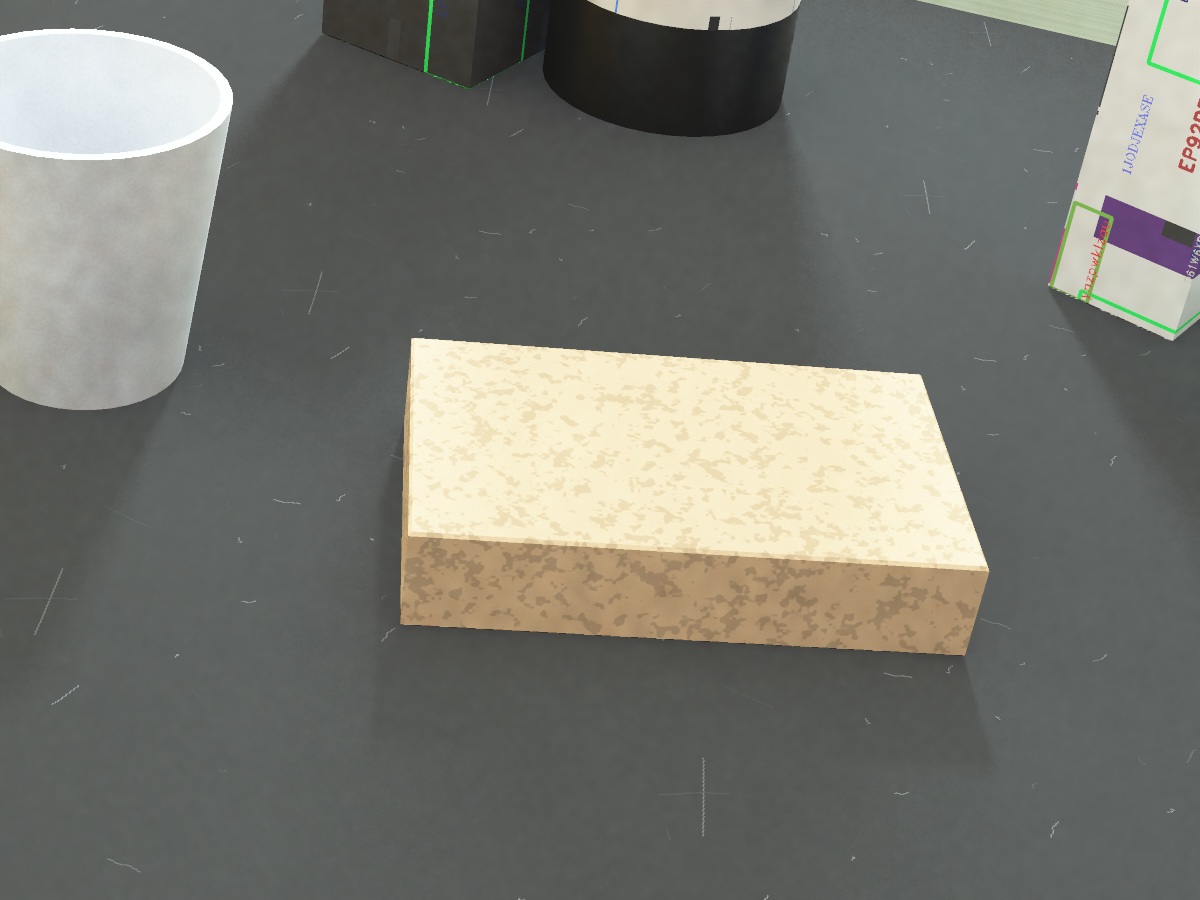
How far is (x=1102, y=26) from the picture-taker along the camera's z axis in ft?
3.795

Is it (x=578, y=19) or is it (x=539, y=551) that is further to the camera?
(x=578, y=19)

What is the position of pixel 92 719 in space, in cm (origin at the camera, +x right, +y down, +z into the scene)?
(-11.0, 5.8, 45.5)

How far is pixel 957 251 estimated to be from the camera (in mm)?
686

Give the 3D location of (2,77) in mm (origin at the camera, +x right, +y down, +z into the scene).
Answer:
(-156, -97, 548)

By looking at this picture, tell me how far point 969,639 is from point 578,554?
99mm

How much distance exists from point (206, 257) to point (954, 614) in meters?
0.254

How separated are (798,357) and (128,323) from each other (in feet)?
0.646

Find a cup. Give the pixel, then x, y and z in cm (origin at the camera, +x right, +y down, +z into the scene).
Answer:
(102,215), at (-12.1, -5.7, 50.9)

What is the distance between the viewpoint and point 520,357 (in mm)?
546

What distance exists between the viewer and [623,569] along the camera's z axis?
48.8 cm

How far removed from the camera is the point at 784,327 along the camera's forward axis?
0.631 metres

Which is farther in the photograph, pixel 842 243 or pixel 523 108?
pixel 523 108

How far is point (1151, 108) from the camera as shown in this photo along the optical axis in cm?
62.7

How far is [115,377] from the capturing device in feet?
1.791

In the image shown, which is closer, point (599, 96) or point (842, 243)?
point (842, 243)

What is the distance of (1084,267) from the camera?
0.662 m

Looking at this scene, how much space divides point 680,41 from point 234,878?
1.241 ft
